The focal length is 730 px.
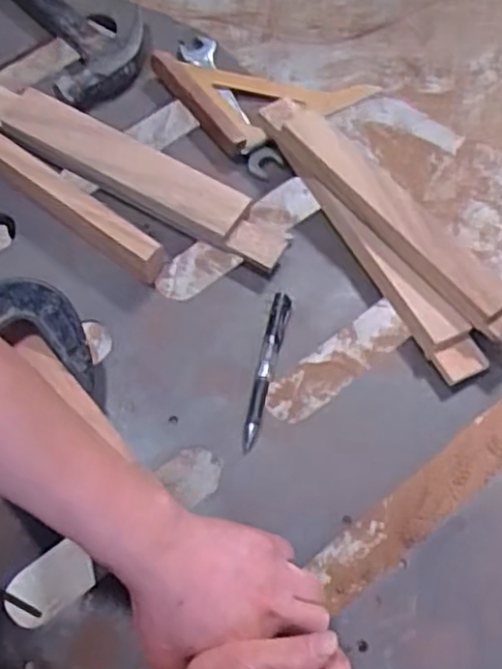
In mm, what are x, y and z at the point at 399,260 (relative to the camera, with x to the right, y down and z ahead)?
(123, -60, 625)

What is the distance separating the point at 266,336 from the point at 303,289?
6.0 centimetres

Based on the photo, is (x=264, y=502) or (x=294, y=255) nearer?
(x=264, y=502)

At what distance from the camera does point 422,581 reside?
21.06 inches

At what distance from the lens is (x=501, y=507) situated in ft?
1.834

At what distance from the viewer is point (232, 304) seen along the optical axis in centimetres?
63.1

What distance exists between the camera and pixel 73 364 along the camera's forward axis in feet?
1.835

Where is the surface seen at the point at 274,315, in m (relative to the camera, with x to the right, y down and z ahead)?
(0.019, -0.015, 0.619)

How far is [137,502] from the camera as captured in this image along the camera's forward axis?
1.391 ft

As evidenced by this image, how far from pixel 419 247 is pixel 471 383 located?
118 mm

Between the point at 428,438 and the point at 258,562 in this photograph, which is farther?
the point at 428,438

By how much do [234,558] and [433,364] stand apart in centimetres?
25.4

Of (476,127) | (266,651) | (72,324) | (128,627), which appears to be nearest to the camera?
(266,651)

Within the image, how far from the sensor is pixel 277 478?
564 millimetres

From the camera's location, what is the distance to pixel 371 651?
50.2cm

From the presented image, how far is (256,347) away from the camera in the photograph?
2.003ft

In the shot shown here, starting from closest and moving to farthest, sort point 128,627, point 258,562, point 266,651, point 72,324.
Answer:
point 266,651 → point 258,562 → point 128,627 → point 72,324

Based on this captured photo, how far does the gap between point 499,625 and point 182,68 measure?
0.558 m

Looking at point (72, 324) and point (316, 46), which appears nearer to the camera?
point (72, 324)

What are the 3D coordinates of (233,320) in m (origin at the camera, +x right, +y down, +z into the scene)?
(-0.015, -0.011, 0.624)

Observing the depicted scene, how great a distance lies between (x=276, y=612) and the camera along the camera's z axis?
44.7cm

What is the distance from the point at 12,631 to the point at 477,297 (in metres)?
0.434

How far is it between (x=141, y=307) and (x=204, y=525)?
23.9 centimetres
